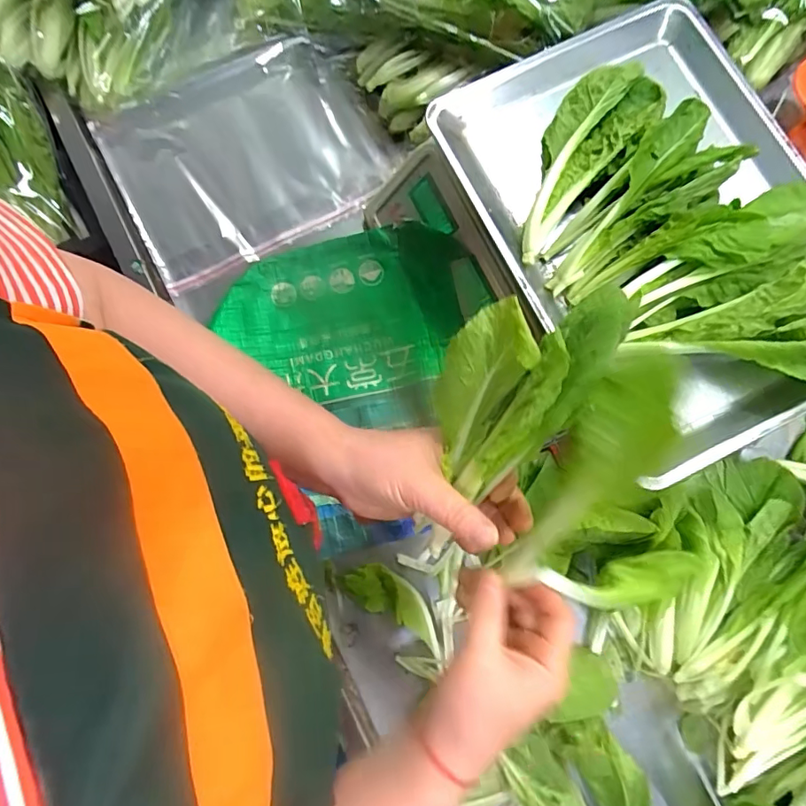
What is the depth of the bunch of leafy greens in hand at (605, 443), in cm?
30.3
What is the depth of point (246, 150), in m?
0.517
